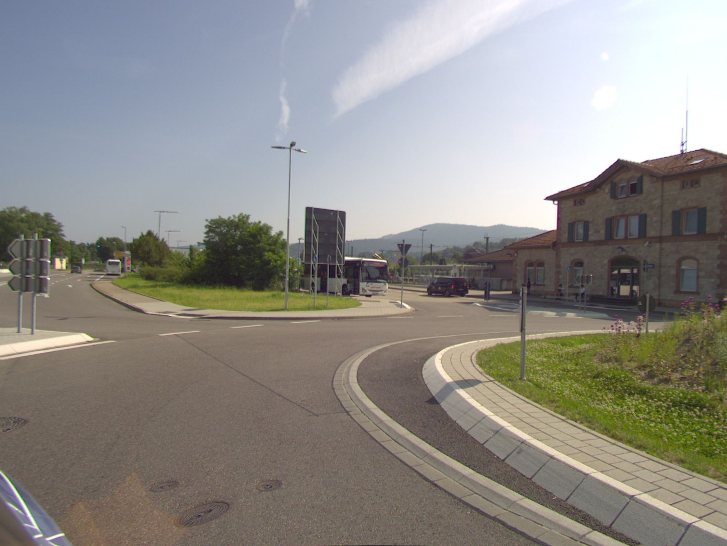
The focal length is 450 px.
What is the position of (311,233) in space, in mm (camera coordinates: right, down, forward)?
(-3402, -2513, 29879)

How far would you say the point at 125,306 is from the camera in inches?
1042

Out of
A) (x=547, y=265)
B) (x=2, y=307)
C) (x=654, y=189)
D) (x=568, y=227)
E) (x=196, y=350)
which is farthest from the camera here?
(x=547, y=265)

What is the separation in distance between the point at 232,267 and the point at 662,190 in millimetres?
35269

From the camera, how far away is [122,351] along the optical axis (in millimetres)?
10497

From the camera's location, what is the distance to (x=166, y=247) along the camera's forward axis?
67.1 m

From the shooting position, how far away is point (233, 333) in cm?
1480

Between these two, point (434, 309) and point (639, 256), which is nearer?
point (434, 309)

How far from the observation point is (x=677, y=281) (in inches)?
1146

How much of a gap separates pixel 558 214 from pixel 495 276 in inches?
704

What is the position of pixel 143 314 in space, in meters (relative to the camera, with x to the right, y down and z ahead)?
(-10.65, 1.95, 22.32)

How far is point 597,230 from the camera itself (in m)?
34.9

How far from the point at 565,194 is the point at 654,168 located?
7.16 meters

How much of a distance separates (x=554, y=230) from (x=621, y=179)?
10328 millimetres

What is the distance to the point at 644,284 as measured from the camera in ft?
102

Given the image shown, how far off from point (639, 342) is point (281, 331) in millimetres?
10564

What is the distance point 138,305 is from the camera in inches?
1073

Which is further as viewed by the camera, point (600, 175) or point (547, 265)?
point (547, 265)

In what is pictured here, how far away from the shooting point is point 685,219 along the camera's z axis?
95.1 ft

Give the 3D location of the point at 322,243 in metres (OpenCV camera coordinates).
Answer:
(-2.72, -1.92, 30.51)

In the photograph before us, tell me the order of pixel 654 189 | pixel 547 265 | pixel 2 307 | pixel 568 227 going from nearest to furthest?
pixel 2 307, pixel 654 189, pixel 568 227, pixel 547 265

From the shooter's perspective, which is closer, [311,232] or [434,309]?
[434,309]

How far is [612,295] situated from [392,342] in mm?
28148
